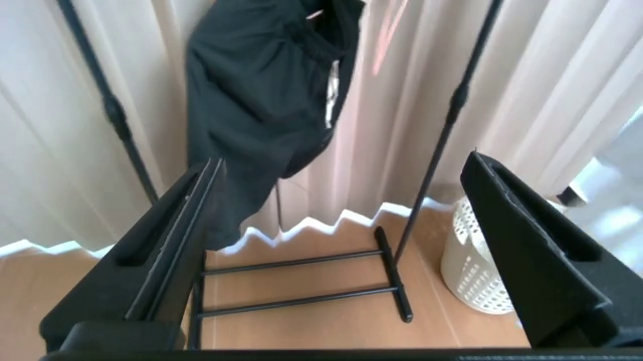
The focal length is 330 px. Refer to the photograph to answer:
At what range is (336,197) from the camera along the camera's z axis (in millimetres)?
1312

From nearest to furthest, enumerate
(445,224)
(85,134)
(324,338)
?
(85,134) < (324,338) < (445,224)

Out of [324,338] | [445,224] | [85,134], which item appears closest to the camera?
[85,134]

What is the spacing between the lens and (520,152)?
132.5cm

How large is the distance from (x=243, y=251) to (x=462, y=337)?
0.887 meters

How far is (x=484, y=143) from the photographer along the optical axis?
49.47 inches

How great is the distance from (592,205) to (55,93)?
1.997 meters

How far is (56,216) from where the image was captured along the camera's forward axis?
3.708 ft

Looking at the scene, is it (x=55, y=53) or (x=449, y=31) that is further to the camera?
(x=449, y=31)

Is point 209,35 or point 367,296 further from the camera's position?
point 367,296

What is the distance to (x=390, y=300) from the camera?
1.242 meters

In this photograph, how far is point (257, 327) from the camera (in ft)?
3.774

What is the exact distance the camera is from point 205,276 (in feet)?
4.136

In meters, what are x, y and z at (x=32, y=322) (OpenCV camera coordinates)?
(-0.957, 0.475, 1.085)

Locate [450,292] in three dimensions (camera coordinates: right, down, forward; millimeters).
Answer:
(514, 439, 1280)

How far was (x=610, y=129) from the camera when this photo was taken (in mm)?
1288

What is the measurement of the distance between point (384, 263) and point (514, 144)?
69.8 cm

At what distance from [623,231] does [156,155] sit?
5.843ft

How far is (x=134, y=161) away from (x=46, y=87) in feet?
1.144

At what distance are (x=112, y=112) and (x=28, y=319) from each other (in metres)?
0.975

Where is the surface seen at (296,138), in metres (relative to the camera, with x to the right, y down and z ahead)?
(-0.050, -0.093, 0.728)

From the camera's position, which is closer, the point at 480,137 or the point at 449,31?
the point at 449,31

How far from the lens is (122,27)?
72.8 cm
